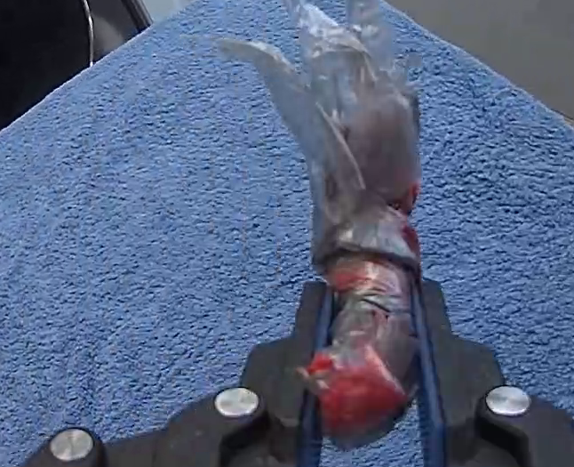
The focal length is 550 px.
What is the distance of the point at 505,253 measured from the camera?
0.244 meters

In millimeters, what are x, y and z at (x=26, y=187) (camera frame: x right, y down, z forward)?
(-215, -31, 411)

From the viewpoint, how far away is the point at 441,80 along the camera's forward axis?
1.050ft

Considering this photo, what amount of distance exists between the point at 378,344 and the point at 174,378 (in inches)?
7.70

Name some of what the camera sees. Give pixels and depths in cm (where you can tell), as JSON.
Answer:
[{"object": "red-and-clear wrapper", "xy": [363, 179]}, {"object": "blue towel", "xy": [115, 223], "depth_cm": 34.9}]

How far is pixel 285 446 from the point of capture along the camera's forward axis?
0.256ft

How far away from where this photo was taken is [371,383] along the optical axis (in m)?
0.090

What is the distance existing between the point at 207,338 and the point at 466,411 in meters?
0.212

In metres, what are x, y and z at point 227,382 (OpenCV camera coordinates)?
(-0.031, 0.073, 0.261)

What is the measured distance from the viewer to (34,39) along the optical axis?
2.606 feet

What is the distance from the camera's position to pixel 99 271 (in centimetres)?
33.0

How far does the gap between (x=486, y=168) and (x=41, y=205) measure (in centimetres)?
31.4

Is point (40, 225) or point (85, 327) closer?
point (85, 327)

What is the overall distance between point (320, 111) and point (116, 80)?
36.9cm

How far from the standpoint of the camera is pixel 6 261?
37.0cm

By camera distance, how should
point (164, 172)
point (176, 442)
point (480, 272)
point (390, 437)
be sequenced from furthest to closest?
point (164, 172), point (480, 272), point (390, 437), point (176, 442)

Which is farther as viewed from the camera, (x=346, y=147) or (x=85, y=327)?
(x=85, y=327)

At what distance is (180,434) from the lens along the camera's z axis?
0.077 metres
